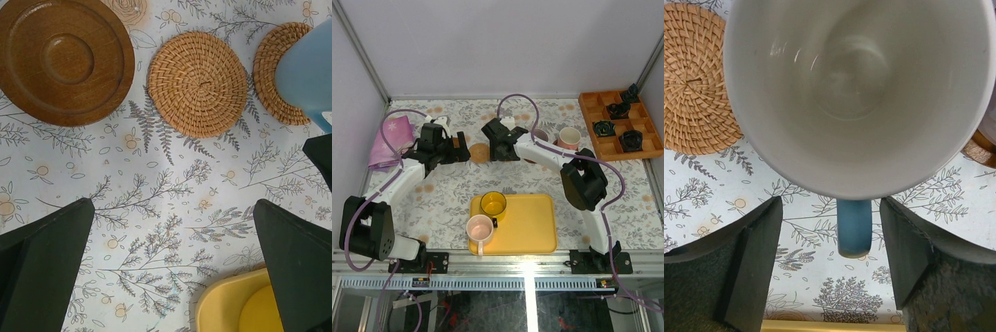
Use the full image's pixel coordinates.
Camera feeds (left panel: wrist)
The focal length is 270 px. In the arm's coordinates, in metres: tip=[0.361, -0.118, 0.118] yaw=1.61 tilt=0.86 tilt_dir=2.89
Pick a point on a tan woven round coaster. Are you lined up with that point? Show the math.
Tan woven round coaster: at (265, 69)
Spot straight below the gripper: (138, 182)
Offset right in the image ≈ 0.130 m
Offset up in the image ≈ 0.114 m
Image right, in the arm's axes = (cos(yaw), sin(yaw)) = (cos(1.61), sin(1.61)) = (-0.039, 0.999)
Image up, in the arm's axes = (-sin(yaw), cos(yaw)) = (-0.999, -0.039)
Move = offset right * image right + offset up * image up = 0.130 * (-0.039, 0.999) + 0.114 * (-0.999, -0.039) = (-0.119, 0.125) m
New position = tip + move = (0.361, -0.118) + (-0.119, 0.125) = (0.242, 0.007) m
Length of the move = sqrt((-0.119)^2 + 0.125^2) = 0.173 m
Lined up (within 0.02 m)? 0.173 >= 0.02, so no
